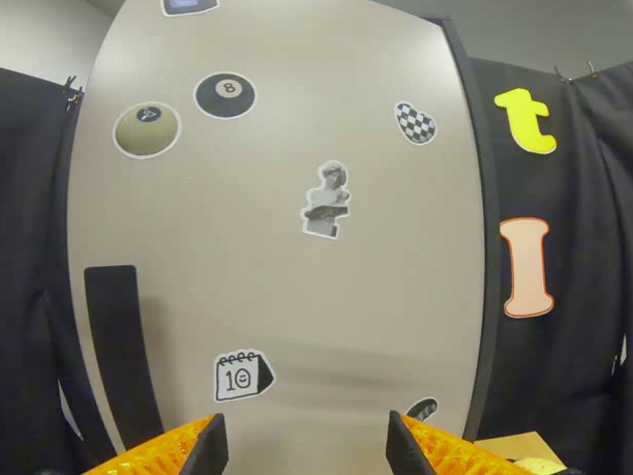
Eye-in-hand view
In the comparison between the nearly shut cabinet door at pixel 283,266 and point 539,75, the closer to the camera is the nearly shut cabinet door at pixel 283,266.
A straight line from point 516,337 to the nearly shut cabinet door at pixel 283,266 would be 0.79 m long.
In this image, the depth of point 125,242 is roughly 0.22 m.
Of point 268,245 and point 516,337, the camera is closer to point 268,245.
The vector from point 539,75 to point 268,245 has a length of 1.34 m.
